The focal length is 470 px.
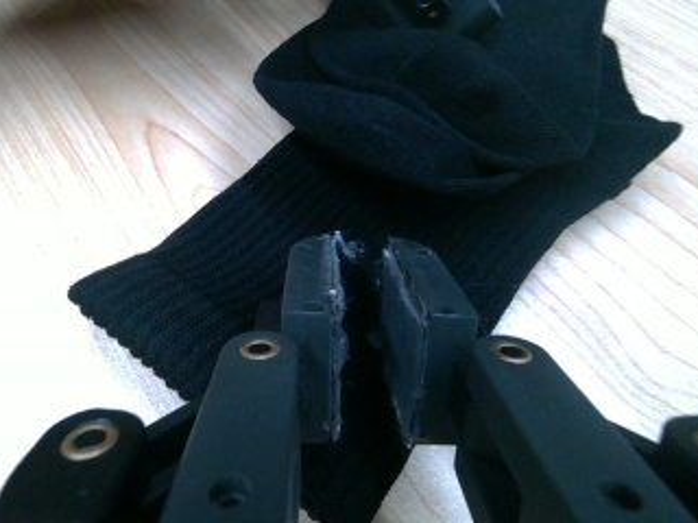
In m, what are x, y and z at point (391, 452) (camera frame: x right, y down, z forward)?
(0.008, 0.035, 0.088)

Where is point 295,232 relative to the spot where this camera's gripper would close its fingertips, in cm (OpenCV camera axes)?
(-1.5, -1.6, 0.0)

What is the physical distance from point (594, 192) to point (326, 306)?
3.35 inches

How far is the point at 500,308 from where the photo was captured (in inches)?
4.14

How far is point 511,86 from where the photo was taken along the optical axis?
0.112 meters

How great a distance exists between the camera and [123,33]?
0.166 metres

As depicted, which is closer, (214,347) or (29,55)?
(214,347)

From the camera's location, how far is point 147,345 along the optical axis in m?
0.092

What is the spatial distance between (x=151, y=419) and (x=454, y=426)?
62 millimetres

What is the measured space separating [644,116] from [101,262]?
16.1 centimetres

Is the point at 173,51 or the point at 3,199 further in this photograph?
the point at 173,51

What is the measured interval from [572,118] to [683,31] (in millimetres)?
95

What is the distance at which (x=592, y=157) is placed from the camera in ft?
0.413

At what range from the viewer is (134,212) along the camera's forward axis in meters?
0.130

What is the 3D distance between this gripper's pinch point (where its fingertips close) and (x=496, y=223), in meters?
0.037

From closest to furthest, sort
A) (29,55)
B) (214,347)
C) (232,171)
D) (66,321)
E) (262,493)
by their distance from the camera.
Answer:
1. (262,493)
2. (214,347)
3. (66,321)
4. (232,171)
5. (29,55)

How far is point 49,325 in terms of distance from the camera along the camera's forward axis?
113mm

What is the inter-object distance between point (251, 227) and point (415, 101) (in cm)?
5.0

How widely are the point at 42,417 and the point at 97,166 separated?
7.3 centimetres

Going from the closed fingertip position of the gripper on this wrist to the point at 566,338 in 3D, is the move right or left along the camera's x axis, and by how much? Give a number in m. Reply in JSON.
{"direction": "right", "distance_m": 0.050}

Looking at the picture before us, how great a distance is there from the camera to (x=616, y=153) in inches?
5.04

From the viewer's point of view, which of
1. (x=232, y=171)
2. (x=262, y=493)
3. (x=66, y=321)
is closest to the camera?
(x=262, y=493)

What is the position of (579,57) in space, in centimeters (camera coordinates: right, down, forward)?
(6.3, -5.6, 13.3)

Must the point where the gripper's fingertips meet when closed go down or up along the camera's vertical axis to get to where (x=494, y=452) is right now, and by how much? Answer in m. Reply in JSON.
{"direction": "down", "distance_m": 0.017}

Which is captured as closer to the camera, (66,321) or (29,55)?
(66,321)

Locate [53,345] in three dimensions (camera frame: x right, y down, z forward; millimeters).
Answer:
(-73, 21, 111)

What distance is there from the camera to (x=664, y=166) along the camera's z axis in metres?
0.143
